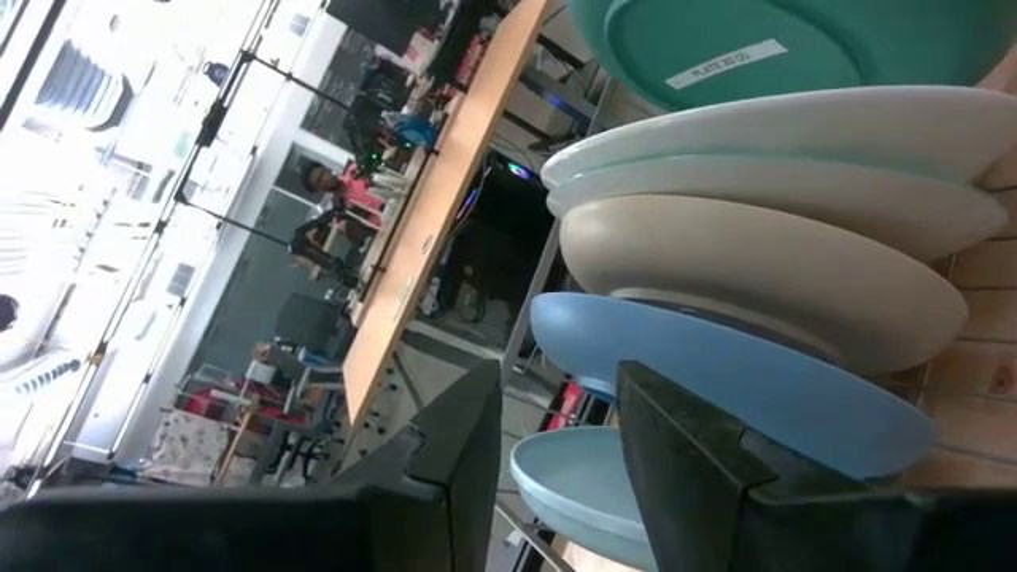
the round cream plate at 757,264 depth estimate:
20 cm
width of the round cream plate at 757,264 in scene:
5 cm
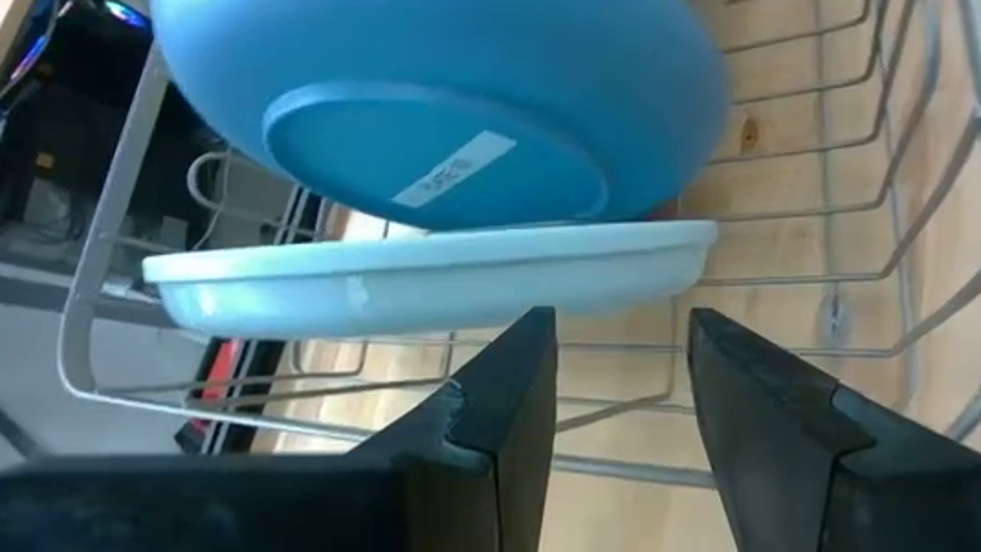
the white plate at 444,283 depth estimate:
13 cm
